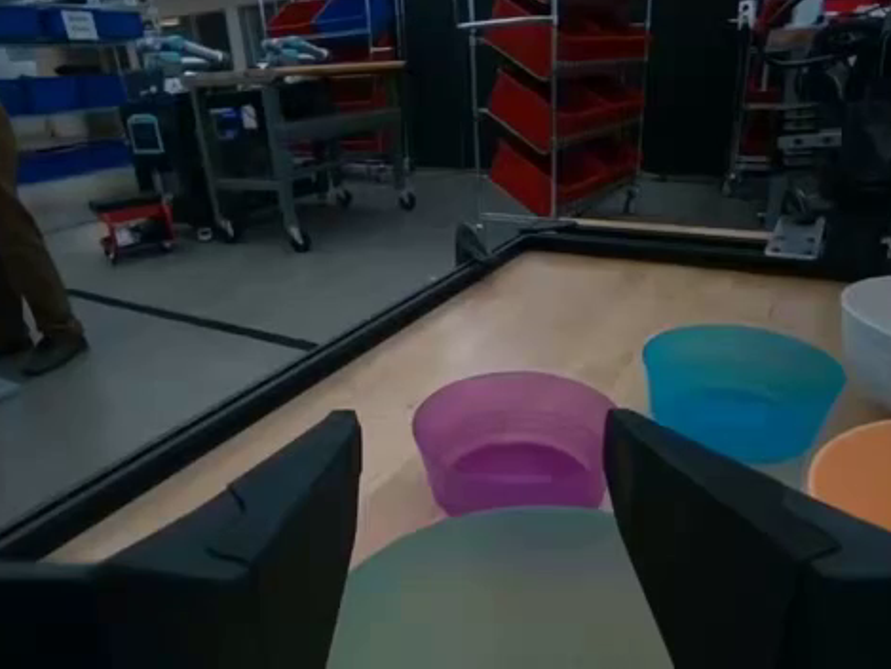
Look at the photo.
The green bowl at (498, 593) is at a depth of 223 mm.
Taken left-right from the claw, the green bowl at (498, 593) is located 12 mm to the right.
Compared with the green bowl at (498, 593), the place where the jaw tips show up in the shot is higher.
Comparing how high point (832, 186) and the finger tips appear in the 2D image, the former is higher.
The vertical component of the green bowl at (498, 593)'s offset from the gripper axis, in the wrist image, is 110 mm down.
